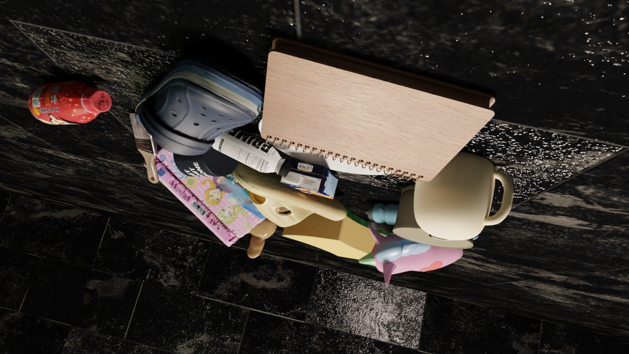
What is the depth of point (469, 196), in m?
0.526
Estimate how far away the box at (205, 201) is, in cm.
85.2
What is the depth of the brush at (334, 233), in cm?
113.2
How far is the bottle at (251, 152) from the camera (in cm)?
64.8
